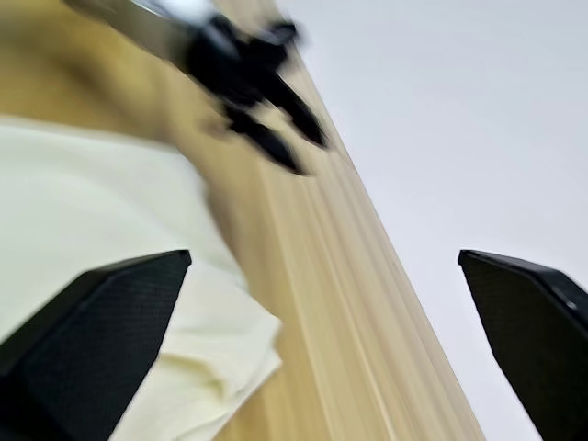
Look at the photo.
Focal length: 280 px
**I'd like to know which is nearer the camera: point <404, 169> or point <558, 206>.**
Comparing how far point <404, 169> and point <558, 206> are from the camera, the nearer is point <558, 206>.

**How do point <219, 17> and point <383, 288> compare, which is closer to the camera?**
Of point <219, 17> and point <383, 288>, the shallower in depth is point <219, 17>.

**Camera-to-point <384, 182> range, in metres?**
The camera sees point <384, 182> at a depth of 0.685 m.

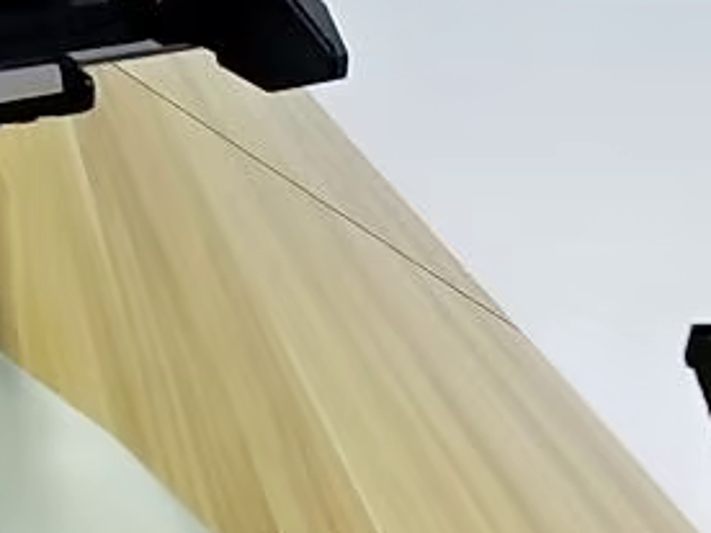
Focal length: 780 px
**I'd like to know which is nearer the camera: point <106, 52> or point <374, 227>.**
Comparing how far point <106, 52> and point <374, 227> are from the camera, the nearer is point <106, 52>.

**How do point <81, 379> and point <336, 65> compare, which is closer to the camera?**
Of point <81, 379> and point <336, 65>, the shallower in depth is point <336, 65>.

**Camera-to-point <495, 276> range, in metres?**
The camera sees point <495, 276> at a depth of 0.820 m.

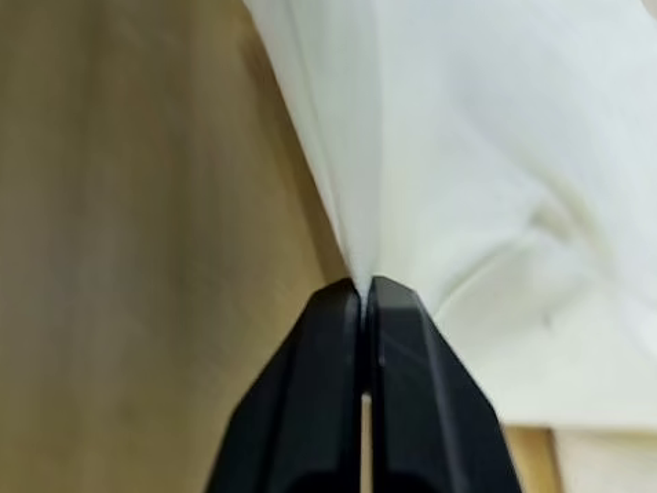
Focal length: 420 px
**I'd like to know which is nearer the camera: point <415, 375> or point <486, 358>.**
Comparing how far point <415, 375> and point <486, 358> are from the camera, the nearer is point <415, 375>.

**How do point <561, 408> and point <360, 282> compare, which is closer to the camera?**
Of point <561, 408> and point <360, 282>, the shallower in depth is point <360, 282>.

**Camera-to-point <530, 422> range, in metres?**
The camera sees point <530, 422> at a depth of 0.159 m.

